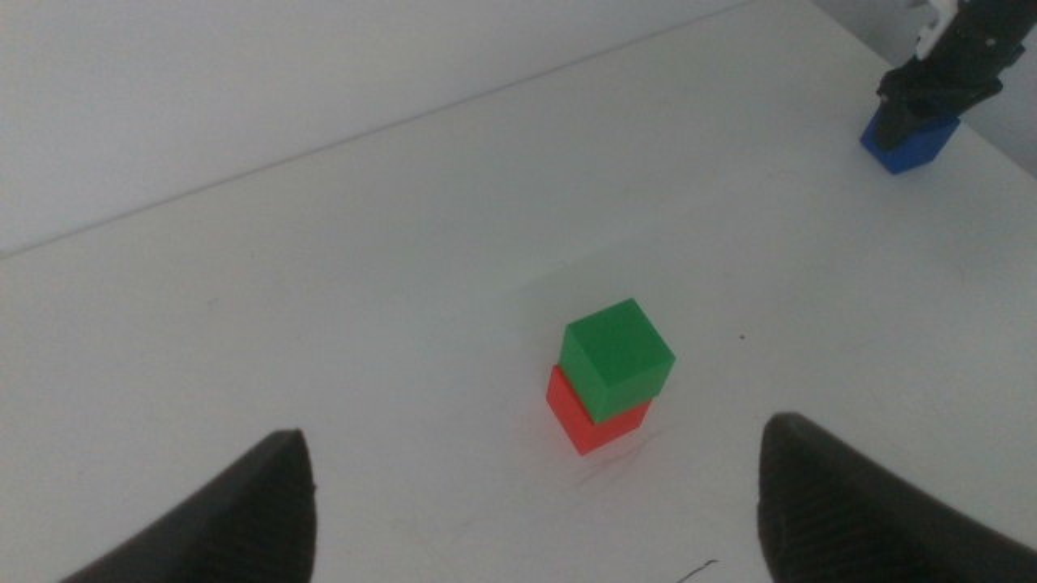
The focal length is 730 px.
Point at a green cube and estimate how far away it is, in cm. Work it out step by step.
Location: (618, 358)
Edge pixels: (571, 384), (658, 334)
Size in pixels = sqrt((658 - 571)^2 + (384 - 334)^2) = 100 px
Actual size: about 6.5 cm
Distance = focal length * actual size / size in pixels = 730 * 6.5 / 100 = 47.5 cm
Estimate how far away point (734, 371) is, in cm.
55.8
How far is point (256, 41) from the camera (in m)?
0.56
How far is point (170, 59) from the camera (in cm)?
54.0
